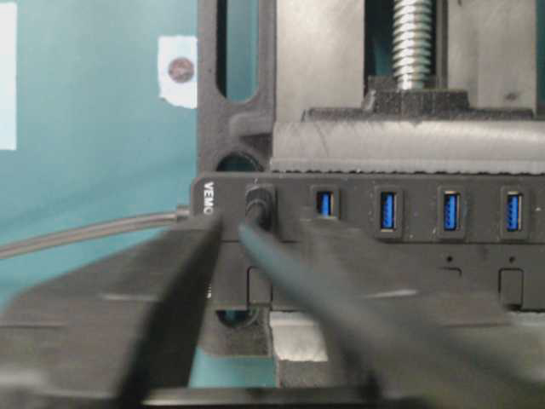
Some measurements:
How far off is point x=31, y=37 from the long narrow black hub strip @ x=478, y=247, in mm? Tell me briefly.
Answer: About 196 mm, straight-line.
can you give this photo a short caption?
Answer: gripper reaching toward a clamped usb hub
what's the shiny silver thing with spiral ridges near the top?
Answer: it's a threaded metal screw, part of the vise.
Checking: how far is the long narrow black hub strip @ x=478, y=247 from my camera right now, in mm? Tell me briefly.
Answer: About 181 mm from the camera.
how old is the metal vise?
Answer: can't tell its age from the photo
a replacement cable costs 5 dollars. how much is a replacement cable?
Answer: 5 dollars
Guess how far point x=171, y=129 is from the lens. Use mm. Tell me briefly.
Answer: 234 mm from the camera.
